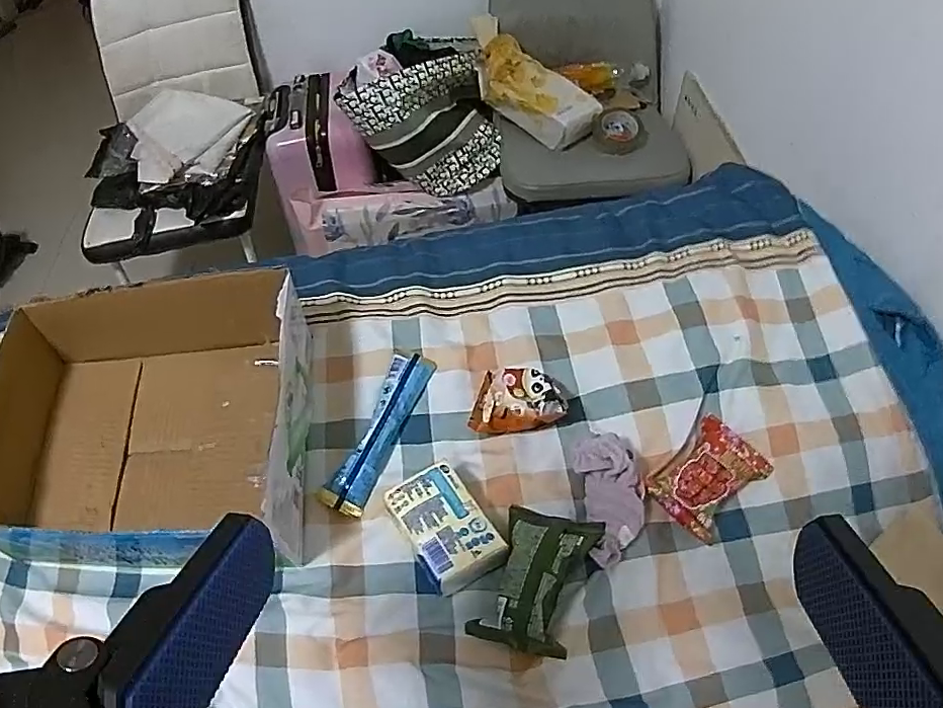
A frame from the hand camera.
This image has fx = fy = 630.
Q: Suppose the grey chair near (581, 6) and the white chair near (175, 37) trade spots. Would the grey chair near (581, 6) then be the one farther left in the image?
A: yes
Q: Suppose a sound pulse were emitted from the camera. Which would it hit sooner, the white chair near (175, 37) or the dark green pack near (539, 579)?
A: the dark green pack
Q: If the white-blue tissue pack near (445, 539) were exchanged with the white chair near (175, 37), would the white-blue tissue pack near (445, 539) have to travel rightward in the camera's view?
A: no
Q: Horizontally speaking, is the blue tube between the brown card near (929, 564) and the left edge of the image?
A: yes
